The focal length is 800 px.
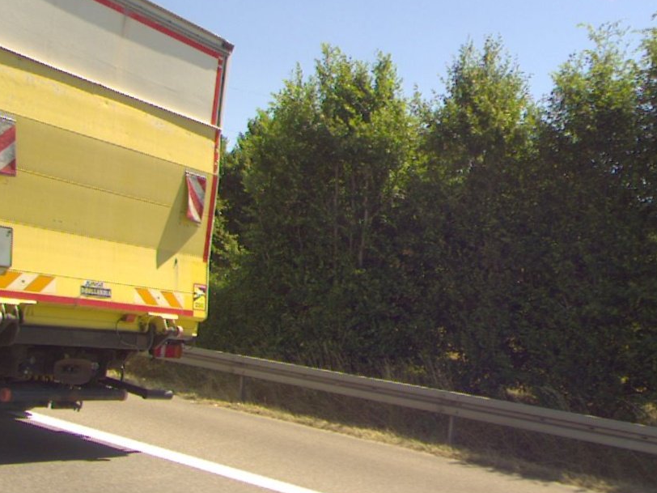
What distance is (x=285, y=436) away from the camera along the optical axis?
33.4ft

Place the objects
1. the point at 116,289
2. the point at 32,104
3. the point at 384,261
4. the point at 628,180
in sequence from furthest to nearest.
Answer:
the point at 384,261 > the point at 628,180 > the point at 116,289 > the point at 32,104

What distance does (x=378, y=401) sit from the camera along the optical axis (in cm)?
1129

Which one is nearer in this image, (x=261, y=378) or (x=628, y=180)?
(x=628, y=180)

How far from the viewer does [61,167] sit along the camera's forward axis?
230 inches

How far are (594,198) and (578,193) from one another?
257 millimetres

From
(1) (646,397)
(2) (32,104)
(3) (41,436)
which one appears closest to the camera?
(2) (32,104)

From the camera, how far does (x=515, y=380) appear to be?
12702 mm

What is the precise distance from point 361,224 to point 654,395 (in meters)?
7.00

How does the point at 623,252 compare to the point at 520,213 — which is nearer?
the point at 623,252

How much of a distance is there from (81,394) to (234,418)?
16.9ft

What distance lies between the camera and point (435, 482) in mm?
8091

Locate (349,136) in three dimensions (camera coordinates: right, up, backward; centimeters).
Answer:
(44, 196, -1532)

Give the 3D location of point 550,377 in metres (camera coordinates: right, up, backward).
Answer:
(3.63, -2.04, -12.58)

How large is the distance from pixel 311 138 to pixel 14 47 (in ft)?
32.4

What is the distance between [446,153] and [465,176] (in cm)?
89

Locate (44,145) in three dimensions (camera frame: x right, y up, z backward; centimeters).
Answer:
(-185, 62, -573)

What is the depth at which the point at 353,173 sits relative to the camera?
15964 millimetres

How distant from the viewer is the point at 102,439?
8957 millimetres

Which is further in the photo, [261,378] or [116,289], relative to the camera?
[261,378]

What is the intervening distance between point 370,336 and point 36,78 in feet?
32.1

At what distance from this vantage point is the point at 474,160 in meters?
14.2

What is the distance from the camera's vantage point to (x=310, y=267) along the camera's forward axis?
52.7 feet
